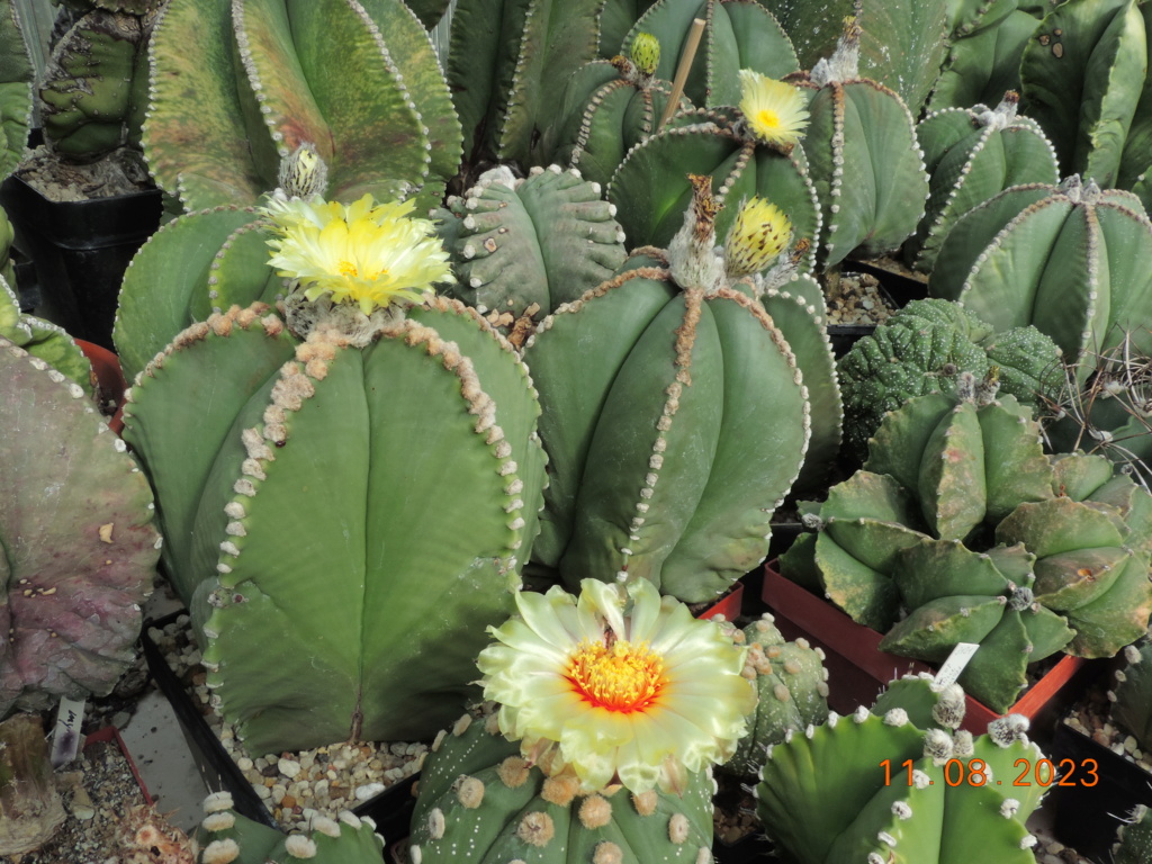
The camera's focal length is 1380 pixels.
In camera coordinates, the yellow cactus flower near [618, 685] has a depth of 359mm.
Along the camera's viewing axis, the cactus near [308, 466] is 380mm out.
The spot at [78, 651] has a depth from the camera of 431mm.
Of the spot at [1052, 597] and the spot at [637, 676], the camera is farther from the spot at [1052, 597].
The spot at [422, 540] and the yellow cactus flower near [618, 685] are 78mm apart.
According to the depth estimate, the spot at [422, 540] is 401mm from the camera.
